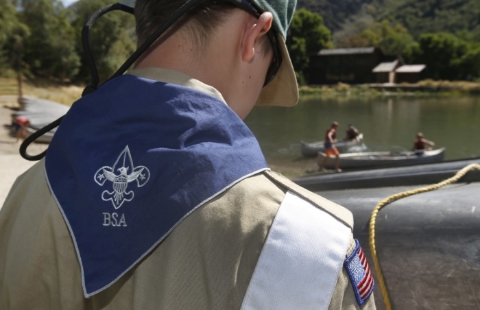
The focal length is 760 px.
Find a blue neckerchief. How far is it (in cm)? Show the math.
Location: (142, 167)
Edges: (70, 229), (220, 101)
Apparent span = √((220 - 70)² + (229 - 101)²) = 197 px
Real span ≈ 22.6 cm
Distance = focal length · real span / apparent span = 760 · 22.6 / 197 = 87.2 cm
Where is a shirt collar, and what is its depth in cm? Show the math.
Location: (175, 79)
Edges: (129, 71), (224, 99)
Apparent span = √((224 - 129)² + (99 - 71)²) = 99 px
Real span ≈ 11.6 cm
Distance = focal length · real span / apparent span = 760 · 11.6 / 99 = 89.1 cm
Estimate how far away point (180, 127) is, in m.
0.875
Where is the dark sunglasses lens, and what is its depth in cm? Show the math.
Location: (274, 61)
Edges: (267, 84), (274, 33)
Apparent span = √((274 - 267)² + (84 - 33)²) = 51 px
Real span ≈ 6.3 cm
Distance = focal length · real span / apparent span = 760 · 6.3 / 51 = 93.9 cm
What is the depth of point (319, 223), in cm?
87.1
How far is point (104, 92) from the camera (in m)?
0.891
